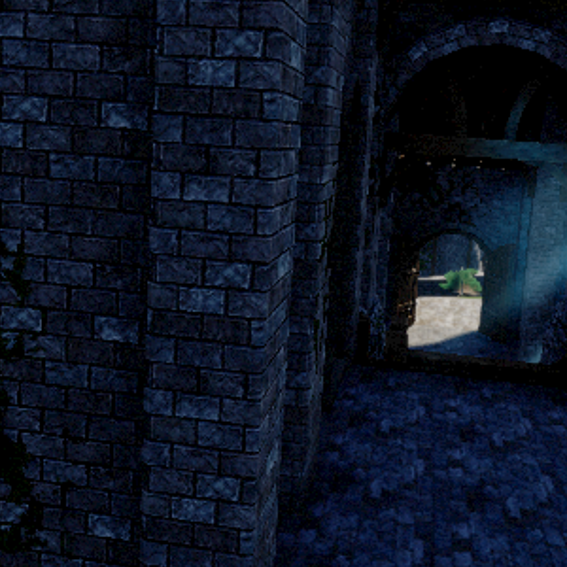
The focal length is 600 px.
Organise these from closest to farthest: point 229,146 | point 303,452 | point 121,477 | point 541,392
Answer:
point 229,146, point 121,477, point 303,452, point 541,392

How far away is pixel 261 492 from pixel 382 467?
3240mm

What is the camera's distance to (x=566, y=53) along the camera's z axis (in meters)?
10.8

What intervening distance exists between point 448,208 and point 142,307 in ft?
59.9

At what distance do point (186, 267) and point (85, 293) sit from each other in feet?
3.21

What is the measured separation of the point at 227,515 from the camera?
449 cm

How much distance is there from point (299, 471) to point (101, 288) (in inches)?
117

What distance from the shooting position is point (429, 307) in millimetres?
24965

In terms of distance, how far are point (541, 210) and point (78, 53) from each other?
16.1 meters

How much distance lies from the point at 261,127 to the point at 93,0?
157 cm

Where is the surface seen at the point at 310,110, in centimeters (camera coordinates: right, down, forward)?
(27, -165, 554)

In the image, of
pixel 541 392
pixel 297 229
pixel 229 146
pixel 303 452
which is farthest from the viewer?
pixel 541 392

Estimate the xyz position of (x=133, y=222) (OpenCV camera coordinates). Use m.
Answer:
(-1.05, -0.47, 4.46)

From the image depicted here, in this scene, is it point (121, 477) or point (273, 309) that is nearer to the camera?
point (273, 309)

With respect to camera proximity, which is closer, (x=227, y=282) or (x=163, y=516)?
(x=227, y=282)

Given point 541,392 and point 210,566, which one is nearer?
point 210,566

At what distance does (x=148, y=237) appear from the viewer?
14.6 feet

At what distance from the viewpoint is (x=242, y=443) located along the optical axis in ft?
14.2

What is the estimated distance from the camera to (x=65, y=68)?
4.31 m

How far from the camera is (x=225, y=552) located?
4.56 metres

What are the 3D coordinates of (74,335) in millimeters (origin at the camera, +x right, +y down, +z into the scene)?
(-1513, 342, 4780)

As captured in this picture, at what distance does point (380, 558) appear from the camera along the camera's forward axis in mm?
5985

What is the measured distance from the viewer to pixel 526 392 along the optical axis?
379 inches
